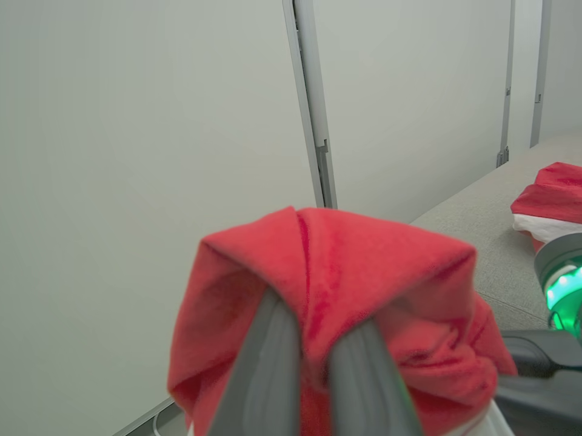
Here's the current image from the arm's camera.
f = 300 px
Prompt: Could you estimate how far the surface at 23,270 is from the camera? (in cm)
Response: 48.2 cm

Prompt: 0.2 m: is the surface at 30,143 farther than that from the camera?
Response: Yes

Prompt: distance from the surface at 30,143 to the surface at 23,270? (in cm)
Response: 19.6 cm

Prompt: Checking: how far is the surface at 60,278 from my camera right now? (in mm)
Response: 511 mm

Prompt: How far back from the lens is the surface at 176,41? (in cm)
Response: 51.4 cm

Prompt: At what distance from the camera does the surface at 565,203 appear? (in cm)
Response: 34.7 cm

